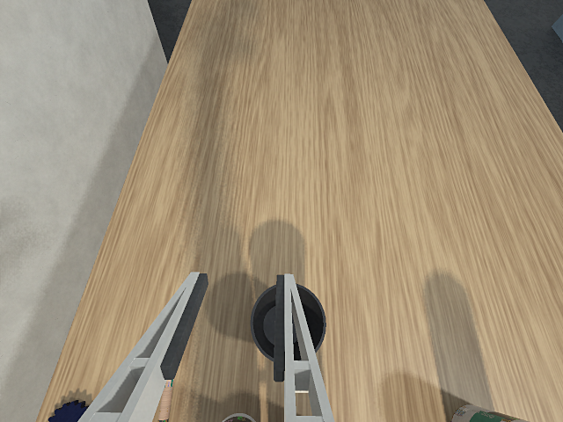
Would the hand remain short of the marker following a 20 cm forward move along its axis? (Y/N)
N
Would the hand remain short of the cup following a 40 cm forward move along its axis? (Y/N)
N
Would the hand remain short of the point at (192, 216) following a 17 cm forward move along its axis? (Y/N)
Y
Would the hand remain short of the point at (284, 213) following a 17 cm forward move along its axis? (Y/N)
Y
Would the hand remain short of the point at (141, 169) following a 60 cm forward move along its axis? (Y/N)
N
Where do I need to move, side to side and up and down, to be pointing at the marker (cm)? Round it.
Left: 12 cm, then down: 28 cm
